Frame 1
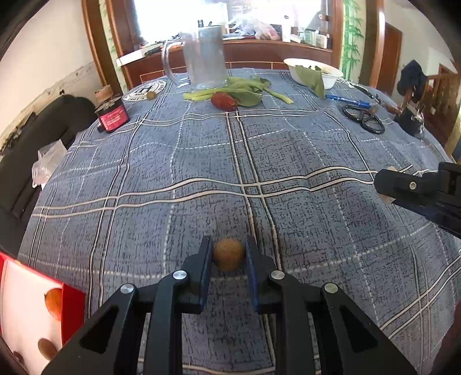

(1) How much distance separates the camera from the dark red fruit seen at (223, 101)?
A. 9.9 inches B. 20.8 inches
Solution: A. 9.9 inches
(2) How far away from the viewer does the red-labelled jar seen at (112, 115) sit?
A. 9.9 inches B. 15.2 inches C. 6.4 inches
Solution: A. 9.9 inches
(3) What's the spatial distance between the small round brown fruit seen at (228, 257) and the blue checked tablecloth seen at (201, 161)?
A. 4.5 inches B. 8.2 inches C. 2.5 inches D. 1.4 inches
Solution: A. 4.5 inches
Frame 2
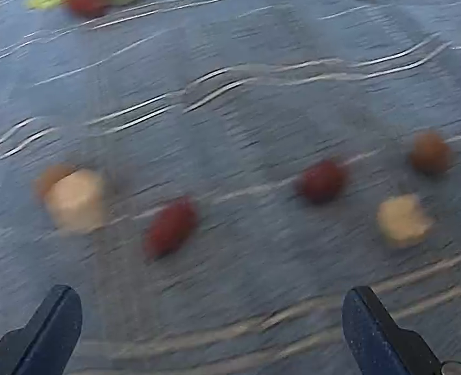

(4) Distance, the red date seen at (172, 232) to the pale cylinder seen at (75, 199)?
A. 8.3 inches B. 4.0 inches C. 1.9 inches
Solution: C. 1.9 inches
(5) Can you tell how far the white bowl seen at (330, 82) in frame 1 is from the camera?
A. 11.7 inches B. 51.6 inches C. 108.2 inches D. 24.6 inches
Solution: A. 11.7 inches
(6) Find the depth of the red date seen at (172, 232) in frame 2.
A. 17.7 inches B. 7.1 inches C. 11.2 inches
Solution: B. 7.1 inches
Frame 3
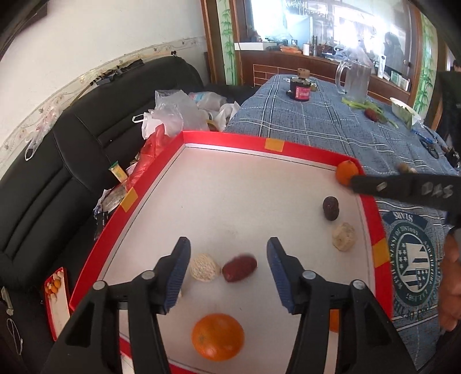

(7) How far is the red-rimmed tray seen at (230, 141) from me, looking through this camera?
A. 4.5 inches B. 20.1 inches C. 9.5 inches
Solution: C. 9.5 inches
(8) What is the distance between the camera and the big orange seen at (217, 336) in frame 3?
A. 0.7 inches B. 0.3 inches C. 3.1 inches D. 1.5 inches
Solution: C. 3.1 inches
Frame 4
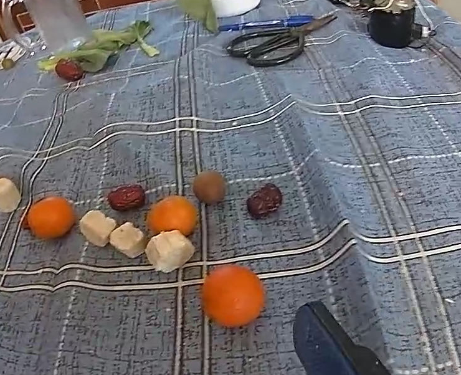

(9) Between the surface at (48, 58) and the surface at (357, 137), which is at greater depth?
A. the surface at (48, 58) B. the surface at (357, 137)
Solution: A. the surface at (48, 58)
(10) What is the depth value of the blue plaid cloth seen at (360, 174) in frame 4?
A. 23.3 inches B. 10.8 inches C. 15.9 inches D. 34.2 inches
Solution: B. 10.8 inches
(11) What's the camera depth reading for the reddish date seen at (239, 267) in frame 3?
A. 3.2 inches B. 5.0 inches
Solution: B. 5.0 inches
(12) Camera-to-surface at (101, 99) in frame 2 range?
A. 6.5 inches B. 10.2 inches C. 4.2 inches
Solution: B. 10.2 inches
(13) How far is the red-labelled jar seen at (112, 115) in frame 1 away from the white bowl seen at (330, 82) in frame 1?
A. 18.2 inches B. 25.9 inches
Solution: A. 18.2 inches
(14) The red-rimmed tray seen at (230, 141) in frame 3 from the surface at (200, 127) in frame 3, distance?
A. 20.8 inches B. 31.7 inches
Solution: A. 20.8 inches
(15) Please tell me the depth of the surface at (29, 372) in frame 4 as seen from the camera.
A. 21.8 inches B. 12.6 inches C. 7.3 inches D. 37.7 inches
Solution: C. 7.3 inches
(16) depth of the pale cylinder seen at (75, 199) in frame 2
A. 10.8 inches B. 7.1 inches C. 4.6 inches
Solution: B. 7.1 inches
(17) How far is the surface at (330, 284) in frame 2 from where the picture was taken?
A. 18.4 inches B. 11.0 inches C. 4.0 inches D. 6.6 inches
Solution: D. 6.6 inches
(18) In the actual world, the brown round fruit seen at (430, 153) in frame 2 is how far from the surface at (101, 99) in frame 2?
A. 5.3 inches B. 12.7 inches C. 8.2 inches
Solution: C. 8.2 inches
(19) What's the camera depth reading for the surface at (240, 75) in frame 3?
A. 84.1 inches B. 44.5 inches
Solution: B. 44.5 inches
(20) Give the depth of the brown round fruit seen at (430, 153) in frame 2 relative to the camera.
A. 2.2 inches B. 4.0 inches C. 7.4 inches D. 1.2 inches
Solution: C. 7.4 inches
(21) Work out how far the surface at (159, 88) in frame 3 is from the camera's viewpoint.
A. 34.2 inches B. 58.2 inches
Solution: A. 34.2 inches
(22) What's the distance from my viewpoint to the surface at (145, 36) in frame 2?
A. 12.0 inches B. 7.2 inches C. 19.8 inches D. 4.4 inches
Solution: A. 12.0 inches
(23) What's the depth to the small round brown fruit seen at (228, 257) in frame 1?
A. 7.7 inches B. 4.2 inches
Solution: B. 4.2 inches
